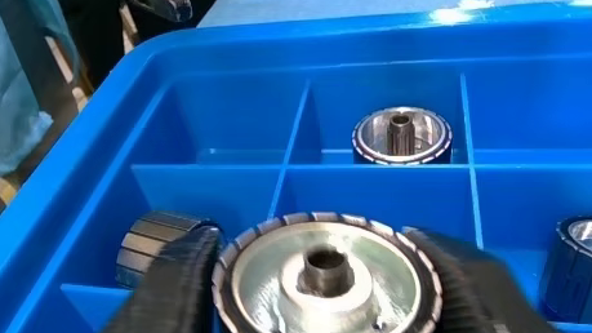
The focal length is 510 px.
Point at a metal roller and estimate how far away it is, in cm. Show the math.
Location: (328, 298)
Edge pixels: (222, 332), (434, 332)
Span in the image = 434 − 222 = 212 px
Real span ≈ 3.0 cm
Depth = focal length × real span / span in the image = 510 × 3.0 / 212 = 7.2 cm
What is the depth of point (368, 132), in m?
0.173
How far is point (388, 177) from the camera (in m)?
0.147
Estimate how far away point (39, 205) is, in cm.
13.7
